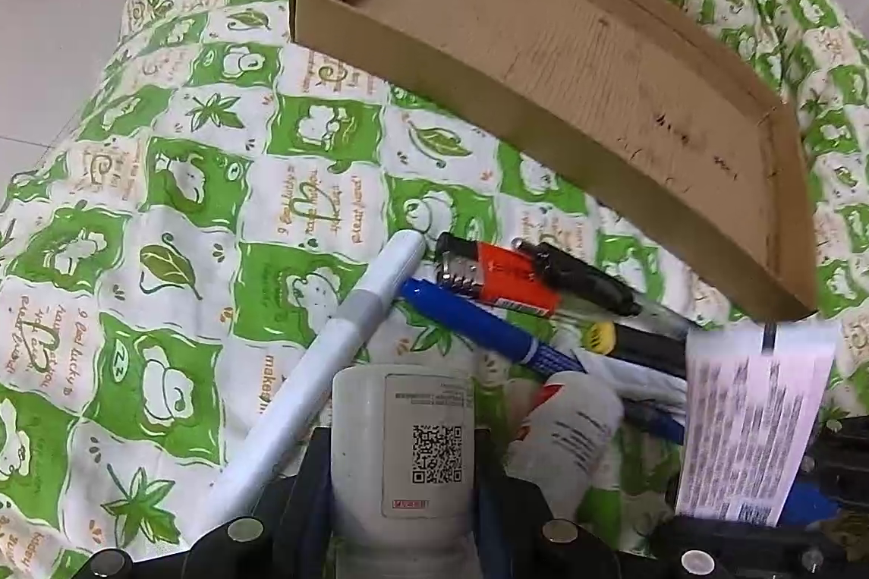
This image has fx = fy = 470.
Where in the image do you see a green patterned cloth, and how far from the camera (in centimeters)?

(118, 268), 13.1 centimetres

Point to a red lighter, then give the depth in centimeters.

(505, 278), 16.4 centimetres

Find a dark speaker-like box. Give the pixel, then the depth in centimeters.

Not visible

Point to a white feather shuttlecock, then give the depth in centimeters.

Not in view

